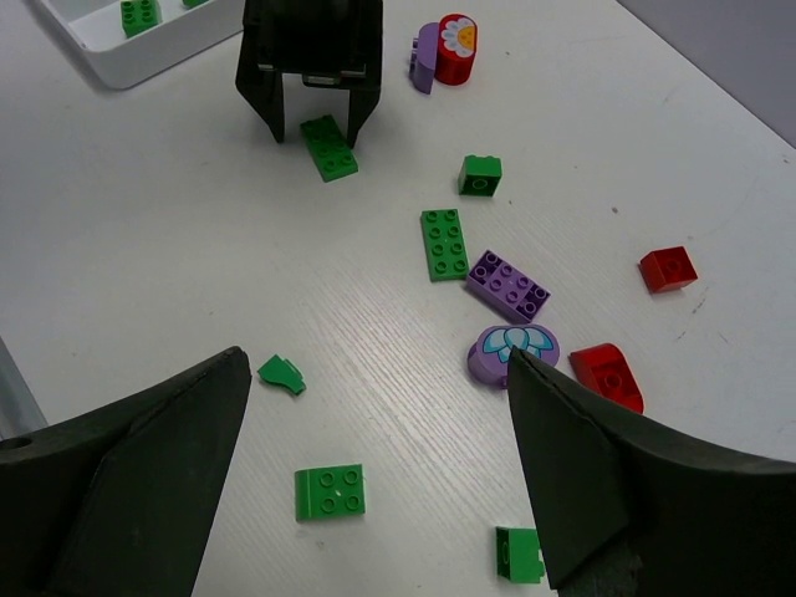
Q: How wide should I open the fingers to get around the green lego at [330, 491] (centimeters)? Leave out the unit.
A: 3.0
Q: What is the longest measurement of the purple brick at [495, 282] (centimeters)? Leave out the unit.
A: 6.1
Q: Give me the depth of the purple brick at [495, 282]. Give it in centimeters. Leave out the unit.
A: 39.2
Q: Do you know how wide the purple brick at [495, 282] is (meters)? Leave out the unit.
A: 0.035
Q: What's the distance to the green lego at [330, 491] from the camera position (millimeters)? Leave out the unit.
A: 325
